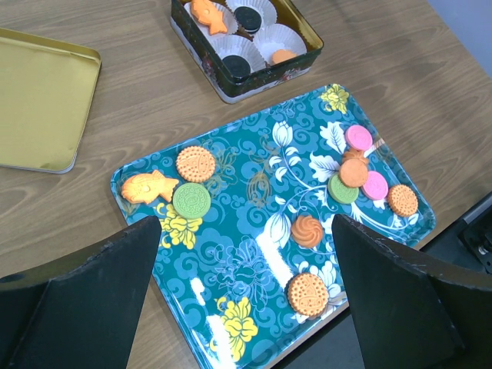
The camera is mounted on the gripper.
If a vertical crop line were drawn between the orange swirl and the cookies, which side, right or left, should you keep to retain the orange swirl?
Right

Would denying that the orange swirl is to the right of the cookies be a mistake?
Yes

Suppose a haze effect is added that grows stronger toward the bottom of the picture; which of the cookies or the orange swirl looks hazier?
The orange swirl

